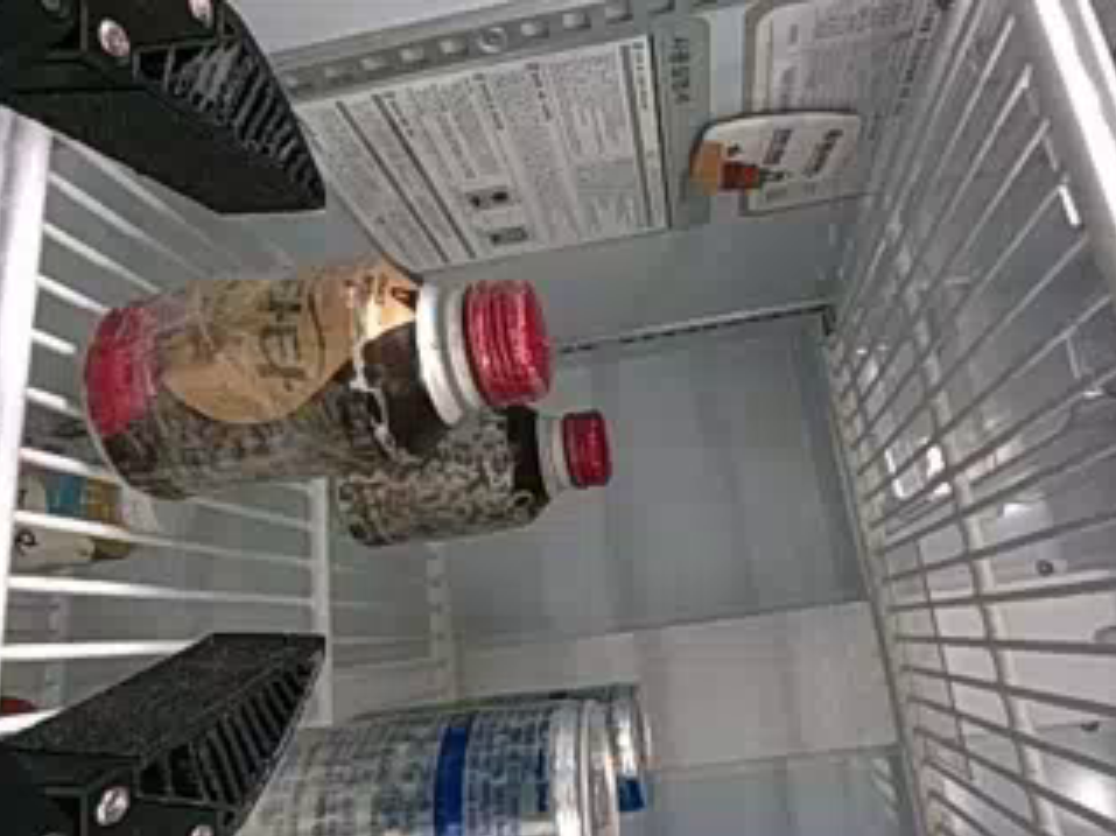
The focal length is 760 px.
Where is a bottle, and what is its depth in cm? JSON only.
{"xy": [295, 376], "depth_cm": 20.5}
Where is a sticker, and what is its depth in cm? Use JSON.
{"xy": [495, 162], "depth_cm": 31.9}
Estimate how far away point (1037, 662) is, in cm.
43.1
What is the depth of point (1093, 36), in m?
0.179
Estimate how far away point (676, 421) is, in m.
0.525
